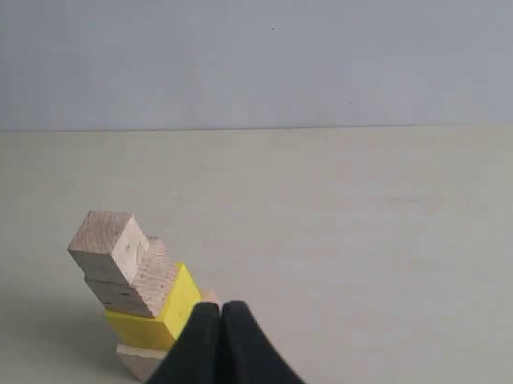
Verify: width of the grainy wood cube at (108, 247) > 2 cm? yes
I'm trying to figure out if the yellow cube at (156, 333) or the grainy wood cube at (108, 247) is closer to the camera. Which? grainy wood cube
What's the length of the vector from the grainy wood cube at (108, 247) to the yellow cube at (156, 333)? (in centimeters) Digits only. 11.2
